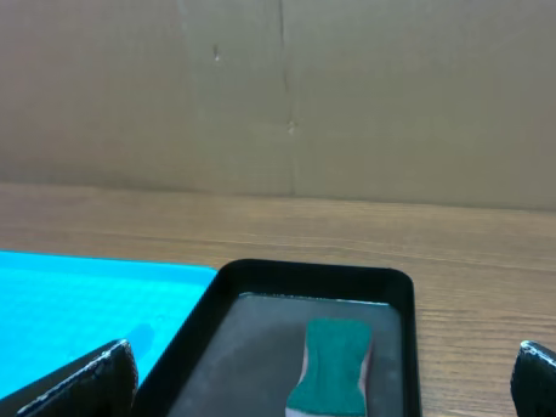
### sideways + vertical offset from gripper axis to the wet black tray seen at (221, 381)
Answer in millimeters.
Move 81mm left and 176mm down.

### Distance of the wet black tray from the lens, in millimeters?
It's 312mm away.

